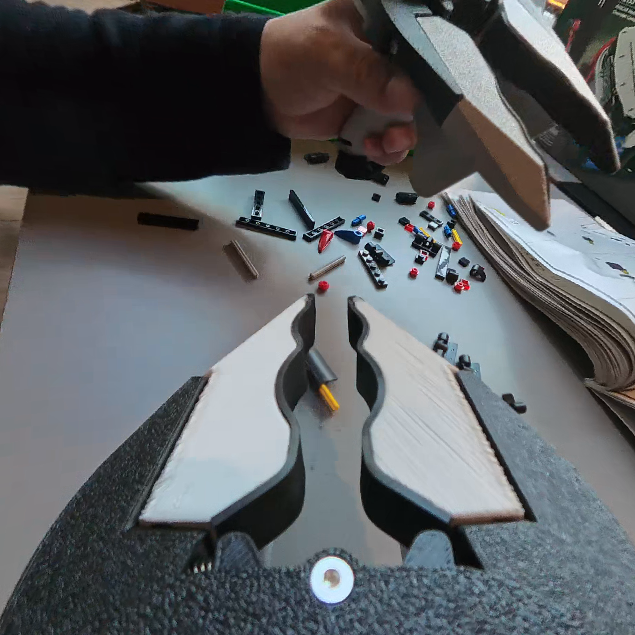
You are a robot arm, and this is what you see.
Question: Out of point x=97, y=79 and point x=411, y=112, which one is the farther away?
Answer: Point x=97, y=79.

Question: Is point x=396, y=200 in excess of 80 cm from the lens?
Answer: No.

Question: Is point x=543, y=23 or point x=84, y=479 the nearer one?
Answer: Point x=84, y=479.

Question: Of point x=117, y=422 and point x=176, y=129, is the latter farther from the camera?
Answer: Yes.

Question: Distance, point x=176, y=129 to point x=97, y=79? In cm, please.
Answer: Around 4.6 cm.

